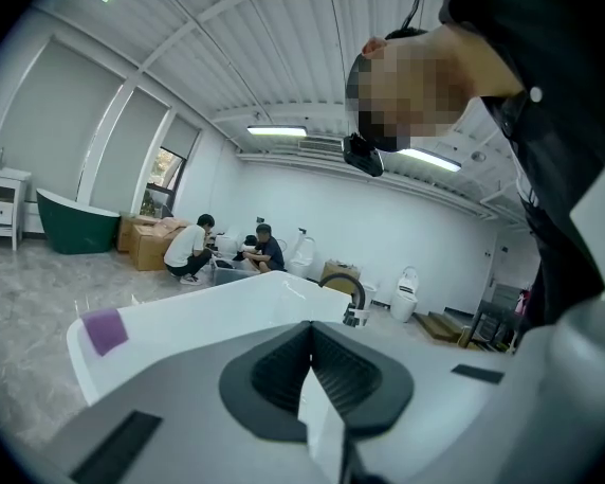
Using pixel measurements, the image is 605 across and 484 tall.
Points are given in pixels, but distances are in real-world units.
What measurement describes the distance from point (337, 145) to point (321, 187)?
3.633 feet

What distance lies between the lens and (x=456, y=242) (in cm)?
263.0

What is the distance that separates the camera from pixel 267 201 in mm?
3971

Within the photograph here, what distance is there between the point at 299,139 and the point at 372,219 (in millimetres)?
2243

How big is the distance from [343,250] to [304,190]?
168.1cm

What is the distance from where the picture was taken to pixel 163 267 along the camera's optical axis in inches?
70.37

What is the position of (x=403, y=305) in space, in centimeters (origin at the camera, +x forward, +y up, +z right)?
(249.4, -116.4, 183.2)

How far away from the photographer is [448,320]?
2.261m

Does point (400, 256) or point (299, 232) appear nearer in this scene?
point (400, 256)

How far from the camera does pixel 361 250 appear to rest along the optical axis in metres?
3.270

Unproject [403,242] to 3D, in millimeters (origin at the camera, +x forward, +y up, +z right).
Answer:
(3004, 0, 2117)

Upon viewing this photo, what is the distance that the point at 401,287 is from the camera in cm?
283.1

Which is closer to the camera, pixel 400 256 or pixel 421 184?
pixel 421 184

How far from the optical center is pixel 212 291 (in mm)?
785

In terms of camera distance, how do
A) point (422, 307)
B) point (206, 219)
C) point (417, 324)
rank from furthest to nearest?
point (422, 307) → point (417, 324) → point (206, 219)

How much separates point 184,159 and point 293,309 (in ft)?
12.269

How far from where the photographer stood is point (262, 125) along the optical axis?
2.455 m

